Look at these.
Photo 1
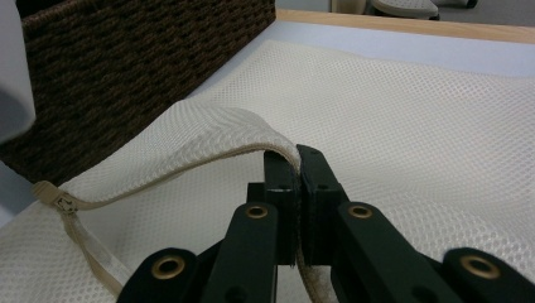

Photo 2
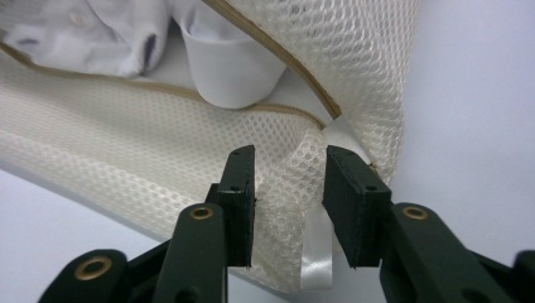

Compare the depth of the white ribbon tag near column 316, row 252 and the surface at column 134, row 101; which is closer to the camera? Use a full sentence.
For the white ribbon tag near column 316, row 252 versus the surface at column 134, row 101, closer to the camera is the white ribbon tag near column 316, row 252.
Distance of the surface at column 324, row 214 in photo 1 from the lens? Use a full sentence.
In camera coordinates, the surface at column 324, row 214 in photo 1 has a depth of 7.8 centimetres.
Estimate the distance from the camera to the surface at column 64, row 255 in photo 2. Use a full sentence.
By my estimate, the surface at column 64, row 255 in photo 2 is 12.0 centimetres from the camera.
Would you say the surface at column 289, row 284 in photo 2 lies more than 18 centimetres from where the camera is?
no
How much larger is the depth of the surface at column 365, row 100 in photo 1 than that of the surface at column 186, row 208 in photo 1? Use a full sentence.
The depth gap between the surface at column 186, row 208 in photo 1 and the farther surface at column 365, row 100 in photo 1 is 6.0 centimetres.
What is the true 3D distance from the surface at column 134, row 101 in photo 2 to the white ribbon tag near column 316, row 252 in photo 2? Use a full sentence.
The straight-line distance between the surface at column 134, row 101 in photo 2 and the white ribbon tag near column 316, row 252 in photo 2 is 13.5 centimetres.
